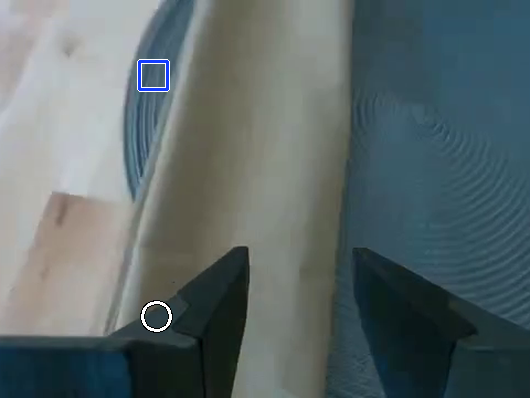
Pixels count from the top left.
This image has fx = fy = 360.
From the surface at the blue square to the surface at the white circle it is 7.9 inches.
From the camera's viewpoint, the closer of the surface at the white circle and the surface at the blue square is the surface at the white circle.
